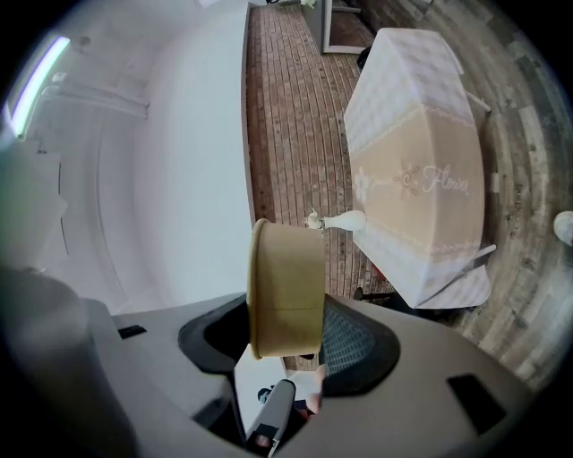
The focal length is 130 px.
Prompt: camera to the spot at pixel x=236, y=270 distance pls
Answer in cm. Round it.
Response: 105 centimetres.

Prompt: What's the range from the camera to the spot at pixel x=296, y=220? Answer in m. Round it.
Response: 1.03 metres.

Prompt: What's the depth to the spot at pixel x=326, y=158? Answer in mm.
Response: 901 millimetres.

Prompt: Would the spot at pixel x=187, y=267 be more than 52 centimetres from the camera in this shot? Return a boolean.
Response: True

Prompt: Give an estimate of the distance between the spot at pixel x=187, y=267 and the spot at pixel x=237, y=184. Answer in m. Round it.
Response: 1.01 metres.

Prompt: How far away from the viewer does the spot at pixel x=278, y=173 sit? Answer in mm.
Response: 977 millimetres.

